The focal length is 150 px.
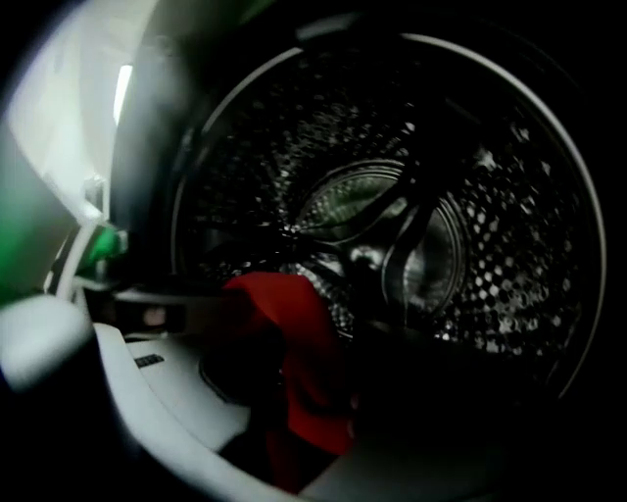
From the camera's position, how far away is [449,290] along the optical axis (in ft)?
0.978

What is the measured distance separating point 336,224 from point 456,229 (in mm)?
331

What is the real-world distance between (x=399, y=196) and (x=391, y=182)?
0.045m

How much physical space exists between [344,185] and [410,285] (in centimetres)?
34.3

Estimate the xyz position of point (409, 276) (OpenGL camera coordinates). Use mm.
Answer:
(237, -74, -344)

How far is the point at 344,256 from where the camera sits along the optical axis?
45.7 centimetres

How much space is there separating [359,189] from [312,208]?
165 mm

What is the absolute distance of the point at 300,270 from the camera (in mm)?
513

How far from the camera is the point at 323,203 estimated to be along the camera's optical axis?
0.467 metres

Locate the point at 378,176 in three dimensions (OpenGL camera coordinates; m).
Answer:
(0.168, 0.200, -0.373)

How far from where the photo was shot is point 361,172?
390mm

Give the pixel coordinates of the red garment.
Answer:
[293, 343]

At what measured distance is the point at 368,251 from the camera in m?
0.421

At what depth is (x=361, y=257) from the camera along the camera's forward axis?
1.417 feet

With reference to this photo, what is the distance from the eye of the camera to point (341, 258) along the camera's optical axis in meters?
0.462
